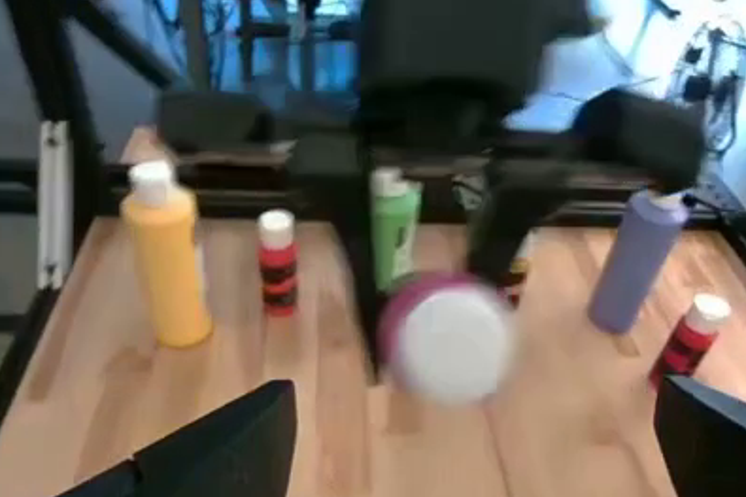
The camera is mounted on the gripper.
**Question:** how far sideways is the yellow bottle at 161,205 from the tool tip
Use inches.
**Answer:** 8.1in to the left

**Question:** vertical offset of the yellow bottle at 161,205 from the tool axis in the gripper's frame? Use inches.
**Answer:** 1.3in down

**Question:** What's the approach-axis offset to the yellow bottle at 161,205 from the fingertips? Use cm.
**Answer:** approx. 34.1cm

